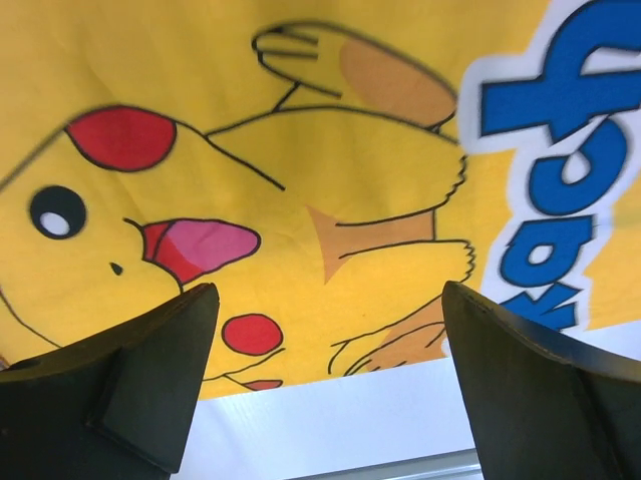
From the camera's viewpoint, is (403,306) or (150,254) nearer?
(150,254)

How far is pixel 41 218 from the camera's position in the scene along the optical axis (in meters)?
0.163

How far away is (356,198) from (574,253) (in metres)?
0.121

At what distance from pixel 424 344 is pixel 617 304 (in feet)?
0.378

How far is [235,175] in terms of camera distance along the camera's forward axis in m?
0.158

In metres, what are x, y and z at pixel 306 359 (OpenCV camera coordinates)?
(-0.008, 0.071, 0.233)

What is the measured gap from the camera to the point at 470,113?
0.494ft

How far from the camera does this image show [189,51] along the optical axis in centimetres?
13.0

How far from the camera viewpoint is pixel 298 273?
19.2 centimetres

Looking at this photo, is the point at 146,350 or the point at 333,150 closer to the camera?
the point at 146,350

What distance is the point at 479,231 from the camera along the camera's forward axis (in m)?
0.186

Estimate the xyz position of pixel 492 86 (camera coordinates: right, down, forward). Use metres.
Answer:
(0.064, -0.057, 0.145)

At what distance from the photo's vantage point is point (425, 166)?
0.534 feet

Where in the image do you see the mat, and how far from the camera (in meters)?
(331,149), 0.155 meters

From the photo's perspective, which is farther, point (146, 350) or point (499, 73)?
point (499, 73)

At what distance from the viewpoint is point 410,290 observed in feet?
0.673

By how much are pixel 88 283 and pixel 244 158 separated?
3.96 inches

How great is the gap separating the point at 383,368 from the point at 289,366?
0.059m
